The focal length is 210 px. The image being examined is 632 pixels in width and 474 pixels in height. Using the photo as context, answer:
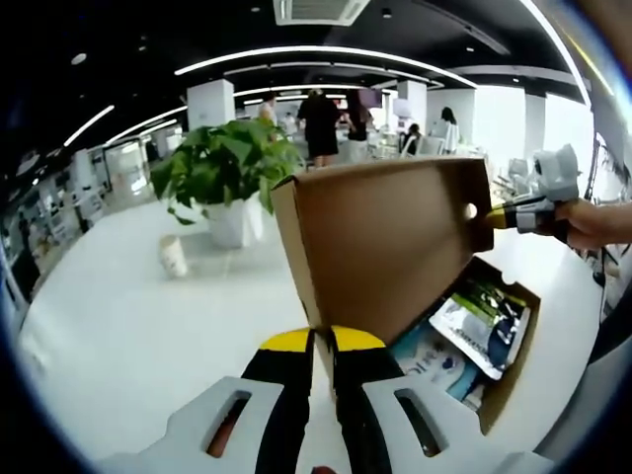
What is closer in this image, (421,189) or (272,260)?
(421,189)

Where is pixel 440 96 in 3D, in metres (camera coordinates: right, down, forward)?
(3.523, -4.180, 4.460)

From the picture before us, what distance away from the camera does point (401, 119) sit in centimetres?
341.6

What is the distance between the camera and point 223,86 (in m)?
3.783

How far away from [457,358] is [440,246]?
0.445 ft

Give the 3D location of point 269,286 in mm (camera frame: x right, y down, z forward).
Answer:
(-99, 93, 371)

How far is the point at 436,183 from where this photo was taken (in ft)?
0.687

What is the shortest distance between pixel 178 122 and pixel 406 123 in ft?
18.430

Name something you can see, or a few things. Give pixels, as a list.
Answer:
- white table [127,315]

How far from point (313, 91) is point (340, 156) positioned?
41.77 inches

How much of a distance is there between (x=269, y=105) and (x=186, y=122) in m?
3.689

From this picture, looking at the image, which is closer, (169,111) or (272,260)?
(272,260)

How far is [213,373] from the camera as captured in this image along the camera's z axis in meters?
0.215

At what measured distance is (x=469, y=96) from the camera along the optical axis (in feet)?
12.060

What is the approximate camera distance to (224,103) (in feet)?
13.171

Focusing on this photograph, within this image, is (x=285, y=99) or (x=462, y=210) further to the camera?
(x=285, y=99)

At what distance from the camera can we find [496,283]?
0.237 m

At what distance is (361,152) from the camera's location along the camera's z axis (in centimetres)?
282.7
